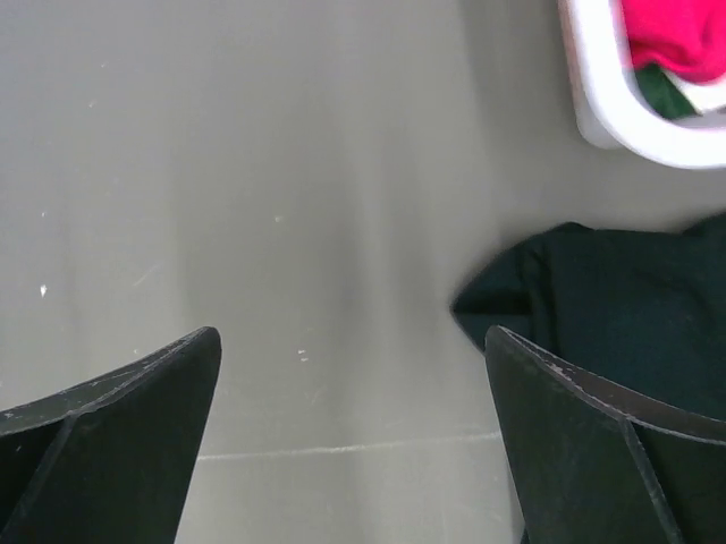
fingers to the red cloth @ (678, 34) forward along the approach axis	11.0 cm
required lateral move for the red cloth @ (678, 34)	right
